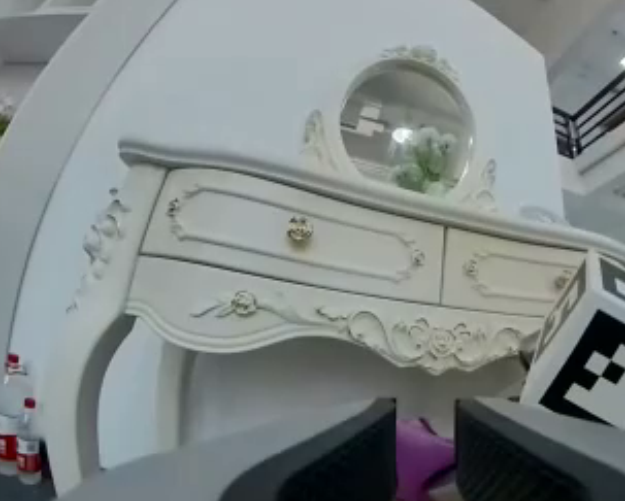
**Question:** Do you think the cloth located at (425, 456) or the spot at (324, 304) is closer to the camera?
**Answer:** cloth located at (425, 456)

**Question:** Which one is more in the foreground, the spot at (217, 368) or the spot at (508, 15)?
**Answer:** spot at (217, 368)

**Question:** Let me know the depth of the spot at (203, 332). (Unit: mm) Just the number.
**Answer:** 365

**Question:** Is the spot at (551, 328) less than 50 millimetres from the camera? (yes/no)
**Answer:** no

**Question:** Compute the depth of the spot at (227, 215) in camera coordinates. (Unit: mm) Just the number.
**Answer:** 397

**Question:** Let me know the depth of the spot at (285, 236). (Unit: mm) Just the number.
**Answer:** 397

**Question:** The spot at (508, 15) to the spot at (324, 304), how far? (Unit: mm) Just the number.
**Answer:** 5797

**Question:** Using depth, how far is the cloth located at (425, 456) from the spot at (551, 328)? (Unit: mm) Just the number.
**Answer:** 131

